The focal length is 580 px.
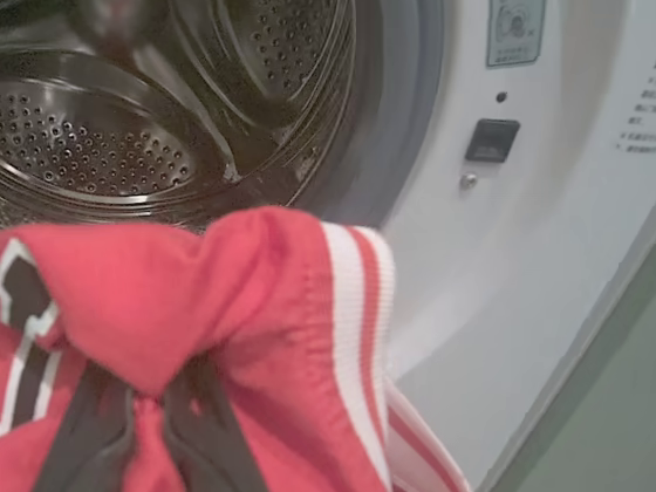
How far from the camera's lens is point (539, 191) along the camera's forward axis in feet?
1.121

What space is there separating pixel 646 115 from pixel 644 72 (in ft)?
0.075

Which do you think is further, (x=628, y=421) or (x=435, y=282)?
(x=628, y=421)

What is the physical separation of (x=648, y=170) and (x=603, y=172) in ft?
0.078

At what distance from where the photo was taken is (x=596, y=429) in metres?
0.484

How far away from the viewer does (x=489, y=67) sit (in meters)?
0.303

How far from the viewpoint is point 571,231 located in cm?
35.2

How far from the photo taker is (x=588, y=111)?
0.315 m

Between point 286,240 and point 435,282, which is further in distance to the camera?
point 435,282

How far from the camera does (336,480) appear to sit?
0.306 feet

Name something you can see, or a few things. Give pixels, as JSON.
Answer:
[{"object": "steel drum", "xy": [74, 103]}]

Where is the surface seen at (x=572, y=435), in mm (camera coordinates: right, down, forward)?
(176, 141, 481)

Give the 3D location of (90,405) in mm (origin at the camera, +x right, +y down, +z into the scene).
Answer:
(-34, 24, 79)

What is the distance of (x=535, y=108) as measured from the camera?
0.323 m

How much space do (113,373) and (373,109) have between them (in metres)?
0.244

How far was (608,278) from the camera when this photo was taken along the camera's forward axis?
38.3 centimetres

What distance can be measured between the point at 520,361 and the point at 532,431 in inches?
4.12

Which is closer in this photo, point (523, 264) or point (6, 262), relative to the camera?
point (6, 262)
